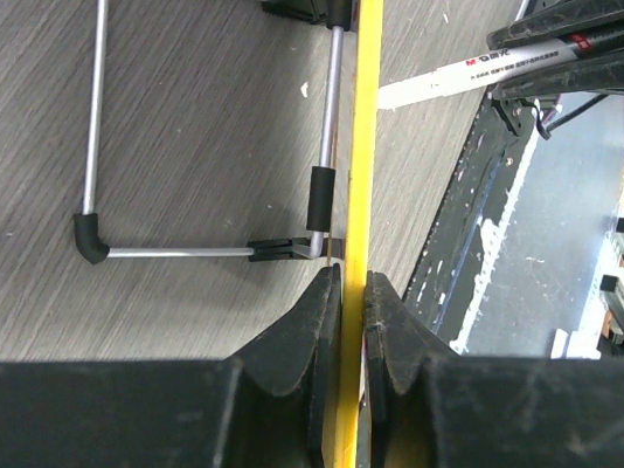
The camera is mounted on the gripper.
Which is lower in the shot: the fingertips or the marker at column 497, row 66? the fingertips
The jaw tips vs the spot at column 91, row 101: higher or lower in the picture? lower
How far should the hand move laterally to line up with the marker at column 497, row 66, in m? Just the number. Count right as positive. +0.050
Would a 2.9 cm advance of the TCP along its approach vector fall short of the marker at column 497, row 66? yes
